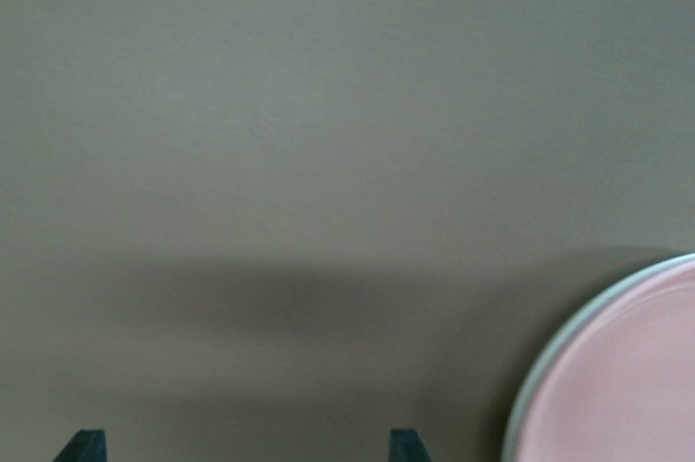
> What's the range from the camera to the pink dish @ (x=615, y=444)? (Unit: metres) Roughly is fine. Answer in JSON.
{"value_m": 0.25}
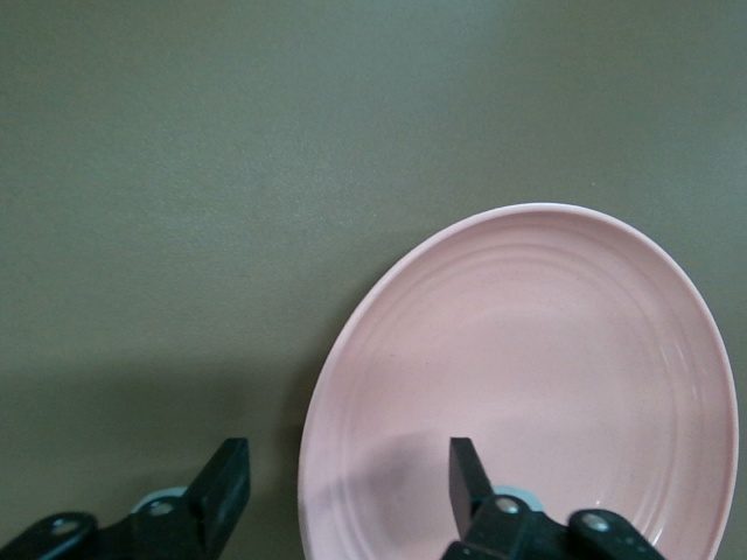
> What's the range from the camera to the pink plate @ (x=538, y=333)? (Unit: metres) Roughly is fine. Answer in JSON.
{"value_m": 0.20}
